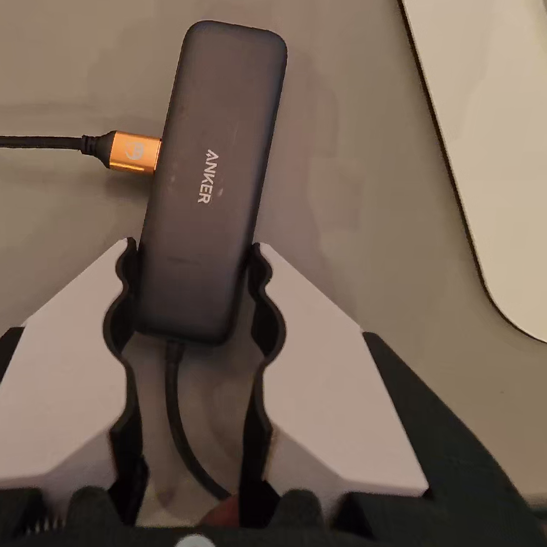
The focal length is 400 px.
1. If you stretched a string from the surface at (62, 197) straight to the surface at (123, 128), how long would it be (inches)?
The distance is about 1.5 inches.
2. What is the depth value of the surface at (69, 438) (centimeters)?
Its depth is about 6.1 centimeters.
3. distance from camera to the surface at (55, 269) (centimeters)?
It's about 15.7 centimeters away.
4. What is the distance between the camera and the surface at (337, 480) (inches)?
About 2.6 inches.
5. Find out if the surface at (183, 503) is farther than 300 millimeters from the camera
nope
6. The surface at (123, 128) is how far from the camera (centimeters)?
Estimated at 16.2 centimeters.
